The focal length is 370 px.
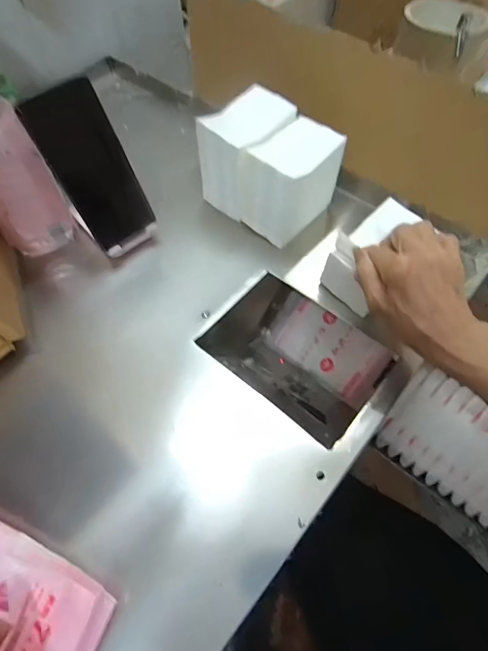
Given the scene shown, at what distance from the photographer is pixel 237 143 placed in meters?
0.397

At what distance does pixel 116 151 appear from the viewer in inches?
15.65

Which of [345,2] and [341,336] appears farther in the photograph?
[345,2]

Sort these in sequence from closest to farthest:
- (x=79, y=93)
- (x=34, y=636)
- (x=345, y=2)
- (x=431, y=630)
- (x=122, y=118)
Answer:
1. (x=34, y=636)
2. (x=79, y=93)
3. (x=431, y=630)
4. (x=122, y=118)
5. (x=345, y=2)

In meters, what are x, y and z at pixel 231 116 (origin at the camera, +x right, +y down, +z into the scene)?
(-0.014, -0.235, 0.417)

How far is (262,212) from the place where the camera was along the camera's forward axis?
43.6cm

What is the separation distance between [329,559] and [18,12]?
0.872 m

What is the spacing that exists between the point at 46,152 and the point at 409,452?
1.612ft

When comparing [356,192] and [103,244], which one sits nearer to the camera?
[103,244]

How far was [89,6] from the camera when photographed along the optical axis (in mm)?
602

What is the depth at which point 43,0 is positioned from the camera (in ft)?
1.822

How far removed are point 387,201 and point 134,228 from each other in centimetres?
29.0

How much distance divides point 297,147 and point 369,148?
4.30 inches

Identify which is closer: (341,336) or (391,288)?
(391,288)

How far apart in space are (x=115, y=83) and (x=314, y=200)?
479mm

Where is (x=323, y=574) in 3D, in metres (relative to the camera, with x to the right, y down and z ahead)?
(0.098, 0.308, 0.459)

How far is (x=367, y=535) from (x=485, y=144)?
46.0 centimetres

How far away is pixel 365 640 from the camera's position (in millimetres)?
418

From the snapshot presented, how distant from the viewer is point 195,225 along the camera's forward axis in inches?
19.82

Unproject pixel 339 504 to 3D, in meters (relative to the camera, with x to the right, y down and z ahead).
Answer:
(0.126, 0.236, 0.488)

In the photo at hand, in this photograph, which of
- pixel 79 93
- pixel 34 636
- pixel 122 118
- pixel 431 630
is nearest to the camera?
pixel 34 636

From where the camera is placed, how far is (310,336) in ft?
1.739

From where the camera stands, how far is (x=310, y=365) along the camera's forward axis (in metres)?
0.529
